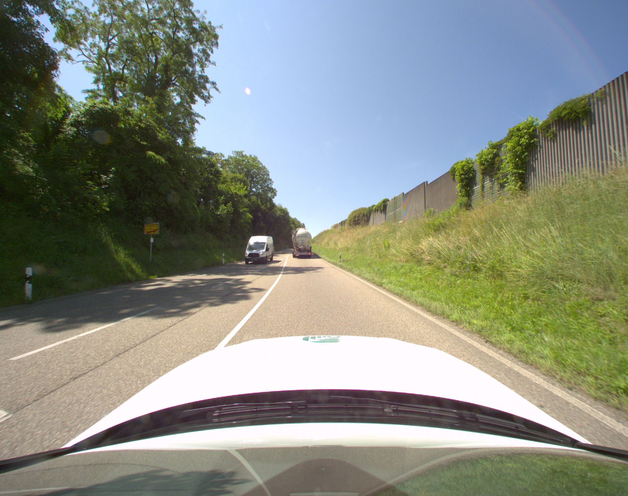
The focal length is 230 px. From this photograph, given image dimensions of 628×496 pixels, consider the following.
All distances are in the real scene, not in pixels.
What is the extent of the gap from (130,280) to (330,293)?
1038 centimetres

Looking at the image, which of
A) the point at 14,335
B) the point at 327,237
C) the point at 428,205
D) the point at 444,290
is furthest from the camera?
the point at 327,237

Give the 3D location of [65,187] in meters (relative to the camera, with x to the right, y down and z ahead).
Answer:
(-11.99, -2.79, 11.15)

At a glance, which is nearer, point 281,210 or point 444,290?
point 444,290

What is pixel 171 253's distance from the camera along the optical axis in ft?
56.3

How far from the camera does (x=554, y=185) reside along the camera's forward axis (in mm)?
8336

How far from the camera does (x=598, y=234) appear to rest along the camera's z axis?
5232 millimetres

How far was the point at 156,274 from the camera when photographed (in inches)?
530

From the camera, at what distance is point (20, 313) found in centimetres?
634

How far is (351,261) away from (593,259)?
49.4 feet

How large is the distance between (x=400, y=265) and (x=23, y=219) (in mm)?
17599

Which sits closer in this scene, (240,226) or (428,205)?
(428,205)

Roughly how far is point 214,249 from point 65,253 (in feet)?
45.5

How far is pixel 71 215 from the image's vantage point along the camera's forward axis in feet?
36.0

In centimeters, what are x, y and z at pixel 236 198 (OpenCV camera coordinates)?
(-1093, -625, 3121)

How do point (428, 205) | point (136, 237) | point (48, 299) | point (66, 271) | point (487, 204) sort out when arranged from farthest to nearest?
point (428, 205), point (136, 237), point (487, 204), point (66, 271), point (48, 299)

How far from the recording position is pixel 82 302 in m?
7.59

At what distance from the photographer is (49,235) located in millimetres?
10068

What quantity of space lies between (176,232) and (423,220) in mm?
20644

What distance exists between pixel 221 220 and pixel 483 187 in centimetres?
2497

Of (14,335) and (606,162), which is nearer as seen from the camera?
(14,335)

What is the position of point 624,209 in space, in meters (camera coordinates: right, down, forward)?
(6.82, -0.81, 5.24)

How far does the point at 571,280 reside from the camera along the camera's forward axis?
191 inches
